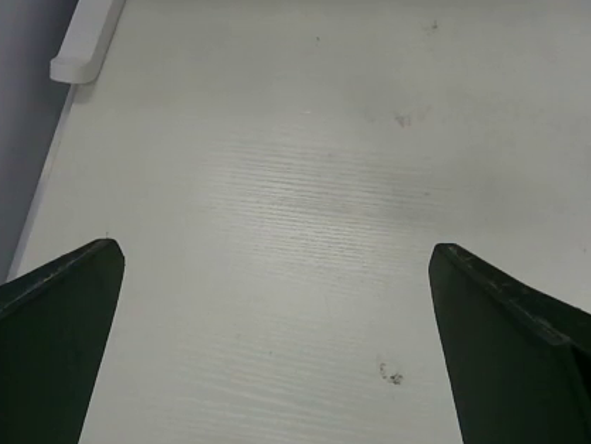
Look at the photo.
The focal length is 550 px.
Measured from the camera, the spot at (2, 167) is 43.5 centimetres away.
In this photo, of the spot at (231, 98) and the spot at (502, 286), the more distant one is the spot at (231, 98).
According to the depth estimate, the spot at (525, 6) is 43.6 centimetres from the camera.
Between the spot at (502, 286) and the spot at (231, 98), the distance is 36.4 centimetres.
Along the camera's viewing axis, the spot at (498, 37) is 43.1 centimetres out.
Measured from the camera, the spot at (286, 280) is 39.5 centimetres away.
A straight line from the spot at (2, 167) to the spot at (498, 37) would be 40.9 centimetres long.
